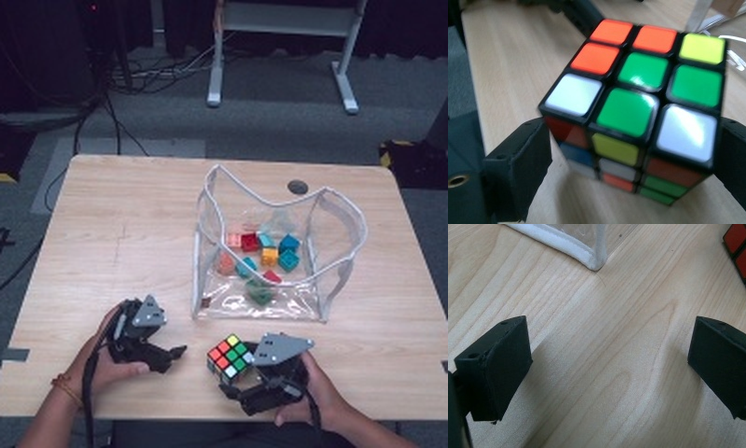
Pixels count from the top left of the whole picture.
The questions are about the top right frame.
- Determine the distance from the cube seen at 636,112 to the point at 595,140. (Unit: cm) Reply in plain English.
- The distance from the cube seen at 636,112 to the point at 595,140 is 1.5 cm.
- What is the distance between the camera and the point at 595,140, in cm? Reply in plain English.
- In camera coordinates, the point at 595,140 has a depth of 6.0 cm.
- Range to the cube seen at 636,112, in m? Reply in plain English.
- The cube seen at 636,112 has a depth from the camera of 0.062 m.
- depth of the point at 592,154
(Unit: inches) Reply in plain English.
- The point at 592,154 appears at a camera distance of 2.9 in.
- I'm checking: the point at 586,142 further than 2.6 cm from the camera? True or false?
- true
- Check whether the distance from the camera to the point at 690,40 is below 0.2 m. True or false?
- true
